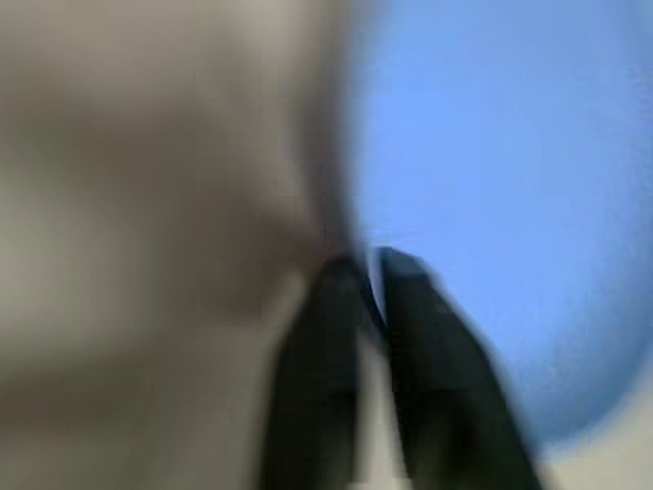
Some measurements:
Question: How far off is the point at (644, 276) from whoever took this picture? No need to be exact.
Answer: approx. 6 inches

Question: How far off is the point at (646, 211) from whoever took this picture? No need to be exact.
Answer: approx. 7 inches

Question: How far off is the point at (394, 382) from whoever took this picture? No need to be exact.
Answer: approx. 3 inches

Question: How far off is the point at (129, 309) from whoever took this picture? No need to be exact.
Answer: approx. 3 inches

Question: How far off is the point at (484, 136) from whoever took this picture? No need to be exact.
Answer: approx. 5 inches

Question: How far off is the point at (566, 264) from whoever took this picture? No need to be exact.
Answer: approx. 6 inches

